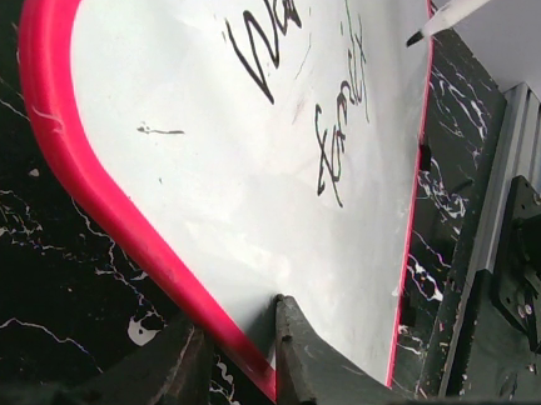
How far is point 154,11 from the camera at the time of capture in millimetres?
95

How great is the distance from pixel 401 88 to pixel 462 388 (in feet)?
0.786

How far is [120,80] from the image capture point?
0.085 m

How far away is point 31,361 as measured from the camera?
0.209 metres

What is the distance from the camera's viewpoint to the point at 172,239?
99 millimetres

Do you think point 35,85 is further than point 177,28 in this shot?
No

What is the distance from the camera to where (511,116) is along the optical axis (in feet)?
2.186

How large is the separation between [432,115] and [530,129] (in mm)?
232

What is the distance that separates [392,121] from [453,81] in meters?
0.341

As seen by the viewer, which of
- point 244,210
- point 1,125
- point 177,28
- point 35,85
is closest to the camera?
point 35,85

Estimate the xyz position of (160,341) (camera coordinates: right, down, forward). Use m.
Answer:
(-0.023, 0.030, 0.101)

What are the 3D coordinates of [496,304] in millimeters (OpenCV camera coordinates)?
(208, 95, 452)

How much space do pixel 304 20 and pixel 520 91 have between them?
650mm

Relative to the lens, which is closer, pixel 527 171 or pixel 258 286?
pixel 258 286

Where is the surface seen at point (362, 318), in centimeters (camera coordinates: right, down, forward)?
(4.6, 5.9, 24.6)

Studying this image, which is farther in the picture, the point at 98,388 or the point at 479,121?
the point at 479,121

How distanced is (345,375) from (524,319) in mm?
452

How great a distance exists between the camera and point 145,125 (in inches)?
3.62

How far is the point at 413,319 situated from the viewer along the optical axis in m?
0.380

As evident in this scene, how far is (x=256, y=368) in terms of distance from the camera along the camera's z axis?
0.129 metres

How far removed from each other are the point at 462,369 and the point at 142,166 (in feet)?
1.251

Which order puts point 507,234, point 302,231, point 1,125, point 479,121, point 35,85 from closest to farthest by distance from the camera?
point 35,85, point 302,231, point 1,125, point 507,234, point 479,121

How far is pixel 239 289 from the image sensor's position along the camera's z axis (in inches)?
4.94
